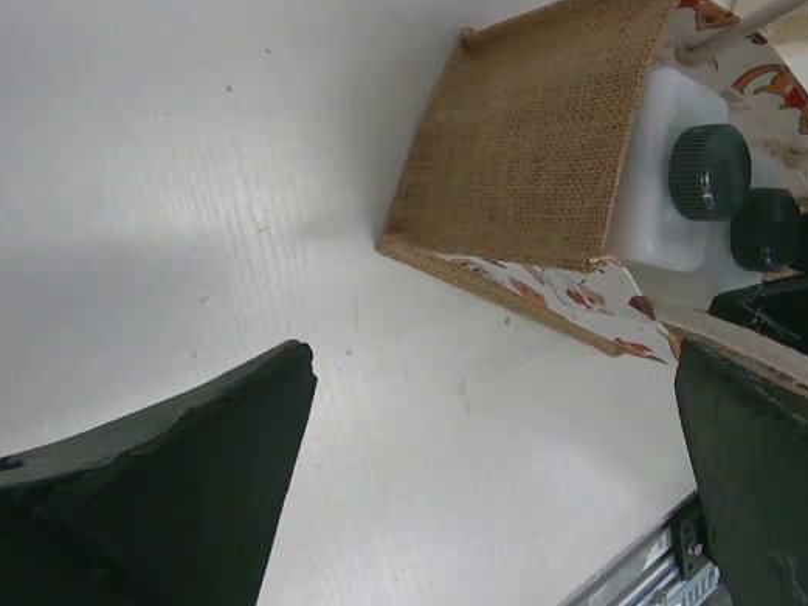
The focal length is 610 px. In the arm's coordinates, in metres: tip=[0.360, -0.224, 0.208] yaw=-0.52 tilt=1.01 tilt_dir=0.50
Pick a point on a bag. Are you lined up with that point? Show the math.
Bag: pixel (500, 213)
Going straight down, the gripper lands at: (254, 292)
Error right in the picture ≈ 0.083 m
Error up in the picture ≈ 0.038 m
Picture right, in the arm's axes = (cos(yaw), sin(yaw)) = (cos(-0.52), sin(-0.52)) = (0.868, -0.497)
Picture up, in the arm's axes = (-sin(yaw), cos(yaw)) = (0.497, 0.868)
Move = error right * picture right + error up * picture up = 0.083 * (0.868, -0.497) + 0.038 * (0.497, 0.868) = (0.091, -0.008) m
New position = tip + move = (0.360, -0.224) + (0.091, -0.008) = (0.451, -0.232) m
Distance to move = sqrt(0.091^2 + (-0.008)^2) = 0.091 m
Lined up (within 0.02 m)? 0.091 >= 0.02, so no
